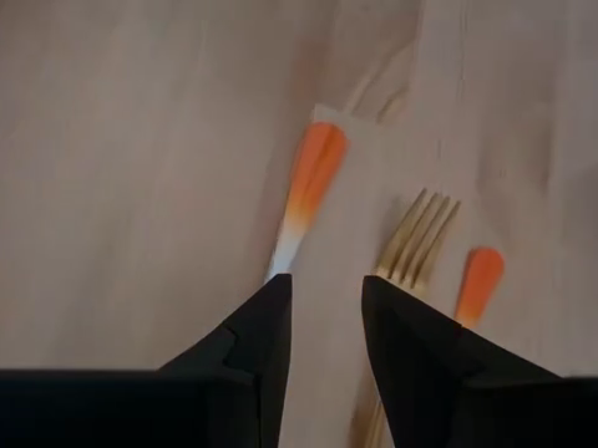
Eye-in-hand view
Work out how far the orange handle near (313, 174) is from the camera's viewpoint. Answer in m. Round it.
roughly 0.18 metres
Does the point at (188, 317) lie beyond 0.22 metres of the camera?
no
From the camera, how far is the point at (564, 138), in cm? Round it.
roughly 23 centimetres
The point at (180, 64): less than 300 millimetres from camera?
yes
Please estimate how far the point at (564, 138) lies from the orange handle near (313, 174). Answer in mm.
roughly 159 millimetres
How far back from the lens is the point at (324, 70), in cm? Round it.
roughly 20 centimetres
